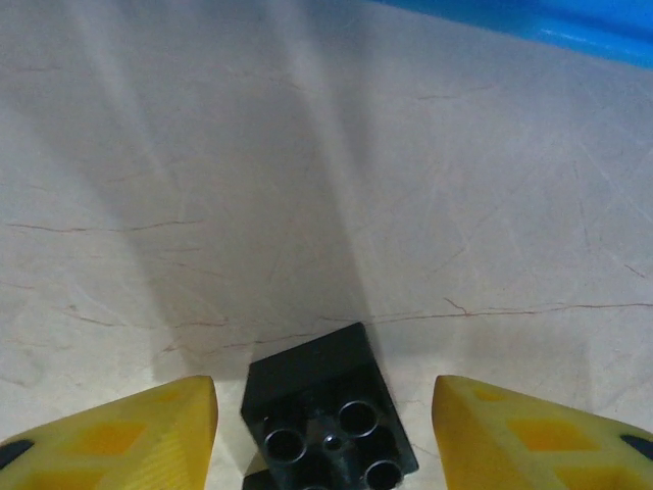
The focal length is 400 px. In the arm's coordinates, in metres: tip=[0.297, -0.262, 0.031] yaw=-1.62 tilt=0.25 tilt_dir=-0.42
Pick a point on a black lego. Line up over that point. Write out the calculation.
Black lego: pixel (321, 392)
Where the gripper would land: (324, 398)
Offset right in the image ~ -0.001 m
Offset up in the image ~ 0.006 m
Image right, in the arm's axes = (cos(yaw), sin(yaw)) = (cos(-1.62), sin(-1.62)) = (-0.049, -0.999)
Image up, in the arm's axes = (-sin(yaw), cos(yaw)) = (0.999, -0.049)
Move = offset right * image right + offset up * image up = -0.001 * (-0.049, -0.999) + 0.006 * (0.999, -0.049) = (0.006, 0.001) m
New position = tip + move = (0.297, -0.262) + (0.006, 0.001) = (0.303, -0.261) m
Distance to move = sqrt(0.006**2 + 0.001**2) = 0.006 m
Lined up before moving (within 0.02 m)? 0.006 < 0.02, so yes
